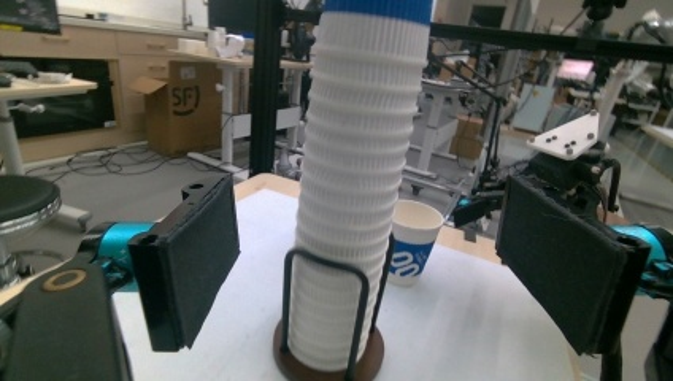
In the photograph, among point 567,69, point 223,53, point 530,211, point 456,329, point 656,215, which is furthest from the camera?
point 567,69

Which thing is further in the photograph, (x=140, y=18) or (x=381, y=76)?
(x=140, y=18)

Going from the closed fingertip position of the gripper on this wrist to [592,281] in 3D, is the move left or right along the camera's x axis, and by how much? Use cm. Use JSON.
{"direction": "right", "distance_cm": 4.4}

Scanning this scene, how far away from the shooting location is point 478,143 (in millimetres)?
3304

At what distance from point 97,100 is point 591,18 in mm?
2700

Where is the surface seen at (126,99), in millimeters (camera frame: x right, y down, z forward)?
(-1513, -655, 2461)

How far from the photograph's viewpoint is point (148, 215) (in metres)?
1.697

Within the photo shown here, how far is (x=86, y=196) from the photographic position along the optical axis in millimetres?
1793

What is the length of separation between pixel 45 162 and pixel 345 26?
8.568 ft

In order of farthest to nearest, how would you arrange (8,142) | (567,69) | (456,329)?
1. (567,69)
2. (8,142)
3. (456,329)

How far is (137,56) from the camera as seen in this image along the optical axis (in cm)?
245.0

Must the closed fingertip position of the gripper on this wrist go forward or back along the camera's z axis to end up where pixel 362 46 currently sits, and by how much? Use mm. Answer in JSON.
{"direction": "forward", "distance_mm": 87}

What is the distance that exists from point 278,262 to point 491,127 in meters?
1.633

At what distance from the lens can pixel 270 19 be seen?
1.263 meters

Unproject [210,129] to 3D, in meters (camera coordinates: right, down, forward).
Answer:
(-0.949, -0.458, 2.585)

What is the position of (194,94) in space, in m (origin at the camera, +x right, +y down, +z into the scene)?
(-0.991, -0.668, 2.393)

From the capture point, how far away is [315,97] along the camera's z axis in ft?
0.759

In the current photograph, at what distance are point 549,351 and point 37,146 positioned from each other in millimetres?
2684

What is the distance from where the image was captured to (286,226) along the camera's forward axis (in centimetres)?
54.9

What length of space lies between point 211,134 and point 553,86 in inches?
202.53

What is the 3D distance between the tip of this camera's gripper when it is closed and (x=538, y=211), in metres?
0.049

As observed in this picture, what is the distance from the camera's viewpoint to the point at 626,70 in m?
2.442

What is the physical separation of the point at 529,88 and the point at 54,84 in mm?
5594

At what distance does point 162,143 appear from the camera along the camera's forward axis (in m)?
2.442

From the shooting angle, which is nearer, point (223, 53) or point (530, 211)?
point (530, 211)

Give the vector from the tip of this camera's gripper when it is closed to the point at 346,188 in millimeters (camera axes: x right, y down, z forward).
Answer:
(-3, -9, 126)

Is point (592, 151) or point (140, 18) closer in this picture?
point (592, 151)
